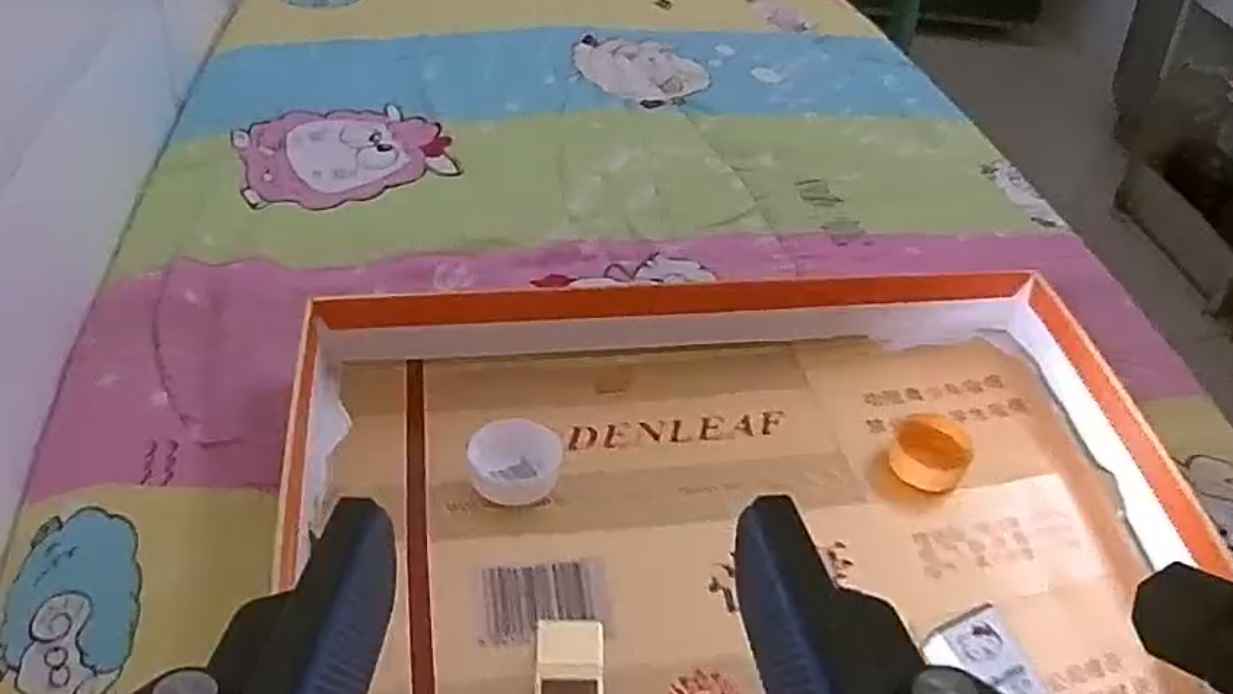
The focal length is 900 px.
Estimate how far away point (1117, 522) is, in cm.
28.3
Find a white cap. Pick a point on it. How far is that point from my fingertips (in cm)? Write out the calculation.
Where the fingertips would meet: at (571, 521), depth: about 13.1 cm
White cap: at (510, 458), depth: about 28.6 cm
Ahead = object depth - fingertip depth = 28.6 - 13.1 = 15.5 cm
Right of the fingertips: about -2.0 cm
Down from the fingertips: about 2.0 cm
Total distance = sqrt(ahead^2 + right^2 + down^2) = sqrt(15.5^2 + (-2.0)^2 + 2.0^2) = 15.8 cm
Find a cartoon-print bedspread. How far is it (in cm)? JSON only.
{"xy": [582, 142], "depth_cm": 47.8}
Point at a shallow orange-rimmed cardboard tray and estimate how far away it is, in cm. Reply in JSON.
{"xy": [727, 296], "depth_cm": 33.9}
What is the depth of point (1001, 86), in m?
1.873
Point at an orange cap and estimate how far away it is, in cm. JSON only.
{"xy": [929, 451], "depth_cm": 30.0}
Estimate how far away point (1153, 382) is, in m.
0.349
